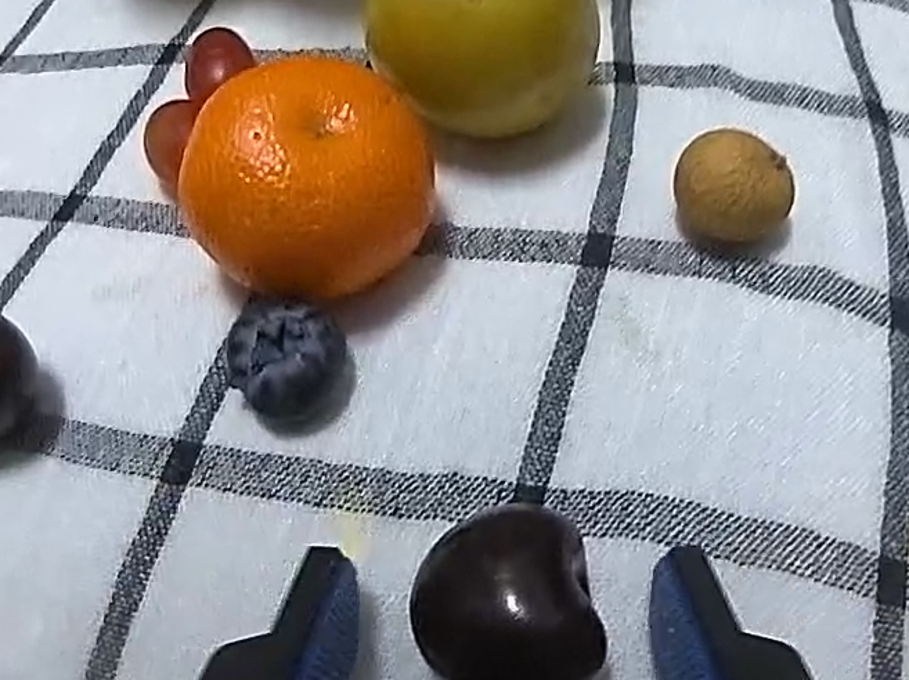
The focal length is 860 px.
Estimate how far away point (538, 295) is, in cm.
15.7
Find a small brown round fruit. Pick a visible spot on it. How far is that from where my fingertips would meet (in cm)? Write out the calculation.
Where the fingertips would meet: at (509, 575), depth: about 12.9 cm
Small brown round fruit: at (733, 181), depth: about 14.9 cm
Forward = object depth - fingertip depth = 14.9 - 12.9 = 2.0 cm
Right of the fingertips: about 4.1 cm
Down from the fingertips: about -6.5 cm
Straight-line distance = sqrt(forward^2 + right^2 + down^2) = sqrt(2.0^2 + 4.1^2 + (-6.5)^2) = 7.9 cm
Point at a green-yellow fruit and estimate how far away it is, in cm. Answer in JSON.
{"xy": [479, 13], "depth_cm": 14.9}
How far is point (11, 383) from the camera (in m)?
0.133
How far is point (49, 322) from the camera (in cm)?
15.9
